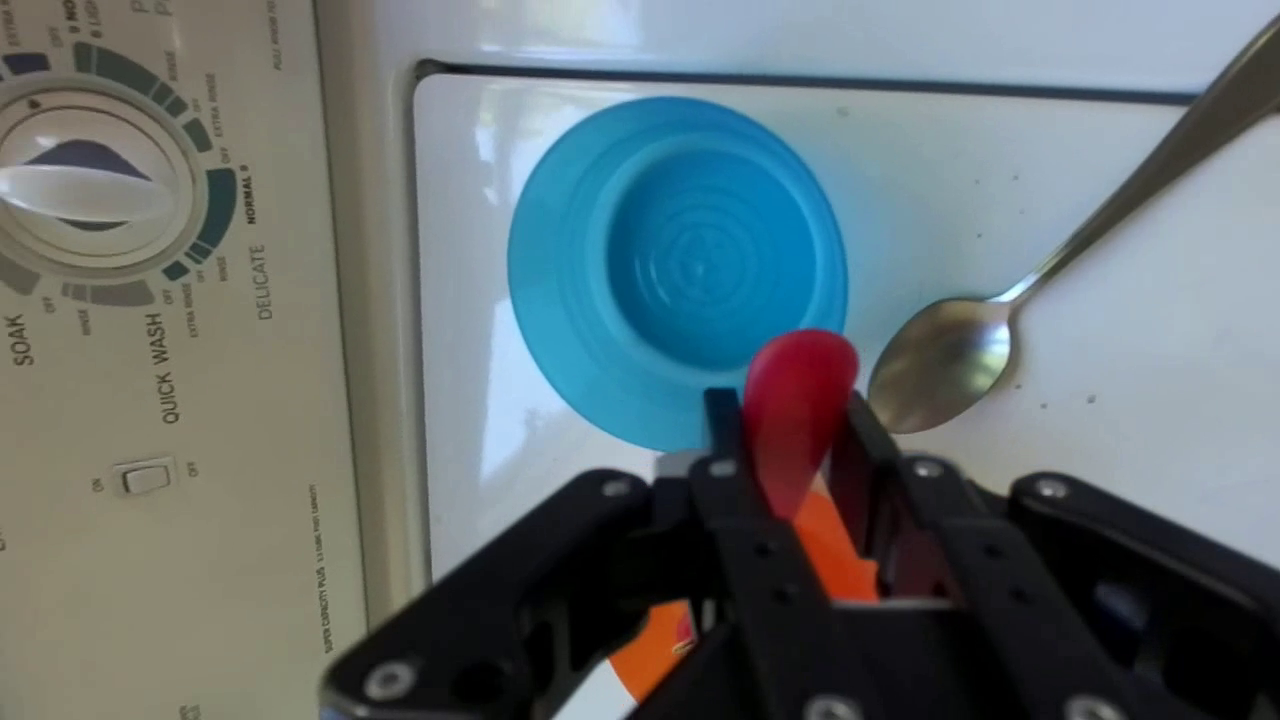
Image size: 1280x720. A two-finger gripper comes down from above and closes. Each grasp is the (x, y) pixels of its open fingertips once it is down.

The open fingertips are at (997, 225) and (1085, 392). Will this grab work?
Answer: No

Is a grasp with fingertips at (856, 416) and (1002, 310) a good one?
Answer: No

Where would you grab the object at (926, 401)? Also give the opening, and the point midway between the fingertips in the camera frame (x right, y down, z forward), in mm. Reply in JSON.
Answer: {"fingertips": [[901, 283], [996, 426]], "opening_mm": 58, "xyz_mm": [102, -3, 247]}

